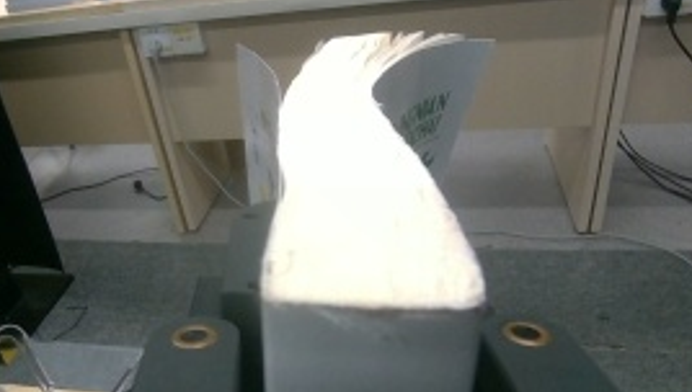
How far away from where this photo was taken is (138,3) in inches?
55.50

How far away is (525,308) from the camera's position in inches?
55.89

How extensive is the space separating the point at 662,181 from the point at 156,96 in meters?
1.54

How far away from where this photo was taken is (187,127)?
1606 mm

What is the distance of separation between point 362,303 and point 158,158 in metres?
1.69

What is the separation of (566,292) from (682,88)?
1.781ft

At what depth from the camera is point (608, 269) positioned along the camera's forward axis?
1.52 m

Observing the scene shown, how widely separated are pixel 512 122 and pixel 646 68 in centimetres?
30.8

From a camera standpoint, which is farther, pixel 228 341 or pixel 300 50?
pixel 300 50

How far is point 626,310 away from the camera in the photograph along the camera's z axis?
139.1cm

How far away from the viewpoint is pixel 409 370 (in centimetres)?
6.4

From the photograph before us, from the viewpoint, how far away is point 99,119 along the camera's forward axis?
1.62 meters

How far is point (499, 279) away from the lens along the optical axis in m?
1.52

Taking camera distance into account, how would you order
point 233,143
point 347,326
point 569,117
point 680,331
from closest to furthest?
point 347,326 < point 680,331 < point 569,117 < point 233,143

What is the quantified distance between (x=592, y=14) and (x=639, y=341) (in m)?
0.74

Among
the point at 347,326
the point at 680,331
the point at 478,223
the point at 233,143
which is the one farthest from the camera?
the point at 233,143

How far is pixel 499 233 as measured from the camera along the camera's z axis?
1684 millimetres

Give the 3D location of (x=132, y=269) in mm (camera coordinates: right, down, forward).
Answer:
(-649, 225, 1643)

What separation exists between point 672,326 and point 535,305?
0.928 ft

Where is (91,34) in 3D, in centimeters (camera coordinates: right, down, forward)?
(-69.4, -44.1, 146.6)

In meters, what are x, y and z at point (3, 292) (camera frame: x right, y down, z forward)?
(-0.950, 0.270, 1.450)

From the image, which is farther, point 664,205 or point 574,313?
point 664,205
